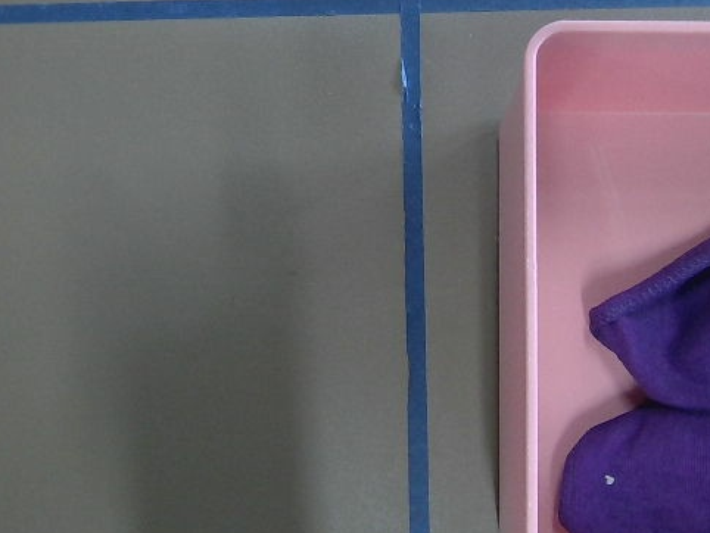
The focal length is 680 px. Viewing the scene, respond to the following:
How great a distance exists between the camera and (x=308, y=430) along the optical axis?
1.147ft

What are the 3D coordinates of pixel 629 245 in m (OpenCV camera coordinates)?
(0.139, -0.011, 0.344)

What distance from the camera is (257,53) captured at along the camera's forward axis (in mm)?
350

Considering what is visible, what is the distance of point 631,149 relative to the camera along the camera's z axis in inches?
13.47

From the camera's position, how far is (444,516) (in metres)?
0.35

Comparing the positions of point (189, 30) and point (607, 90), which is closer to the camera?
point (607, 90)

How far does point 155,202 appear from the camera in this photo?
35.1 cm

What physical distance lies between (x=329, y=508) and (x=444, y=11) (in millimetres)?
261

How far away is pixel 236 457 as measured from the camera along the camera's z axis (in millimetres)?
350

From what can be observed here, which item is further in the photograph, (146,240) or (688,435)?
(146,240)

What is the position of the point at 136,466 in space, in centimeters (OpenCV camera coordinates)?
(-11.1, 10.1, 35.1)

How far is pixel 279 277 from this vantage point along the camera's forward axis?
350 mm

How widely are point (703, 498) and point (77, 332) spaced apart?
30.9cm

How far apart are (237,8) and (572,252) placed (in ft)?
0.70

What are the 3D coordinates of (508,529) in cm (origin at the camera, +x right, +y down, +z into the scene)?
(7.0, 11.9, 31.1)

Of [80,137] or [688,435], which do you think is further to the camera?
[80,137]

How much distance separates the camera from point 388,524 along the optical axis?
34.9 centimetres

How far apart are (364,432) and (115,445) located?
0.13 m

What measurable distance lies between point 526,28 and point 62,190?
25.4 cm

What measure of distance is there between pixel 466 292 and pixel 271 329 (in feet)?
0.33

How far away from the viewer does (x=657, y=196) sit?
0.34 metres
